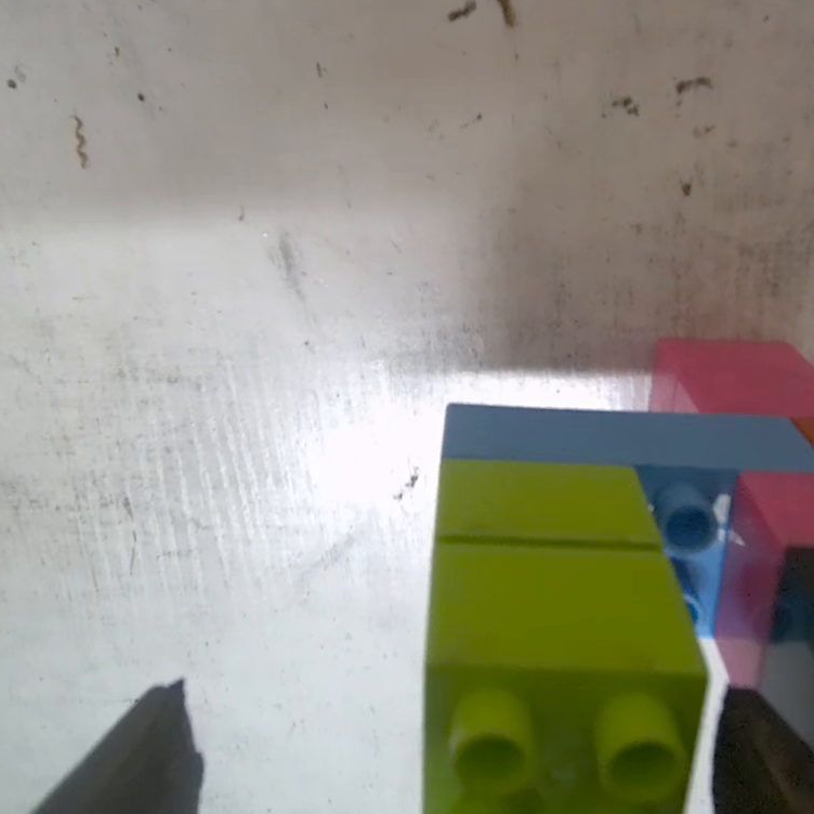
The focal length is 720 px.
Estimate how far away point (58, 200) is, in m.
0.166
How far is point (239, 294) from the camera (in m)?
0.171
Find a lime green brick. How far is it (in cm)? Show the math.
Location: (562, 690)
Endpoints: (424, 716), (697, 727)
Apparent span = sqrt((697 - 424)^2 + (727 - 716)^2) = 273 px
Real span ≈ 3.0 cm
Distance from the camera = focal length * real span / apparent span = 720 * 3.0 / 273 = 7.9 cm
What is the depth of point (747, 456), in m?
0.115
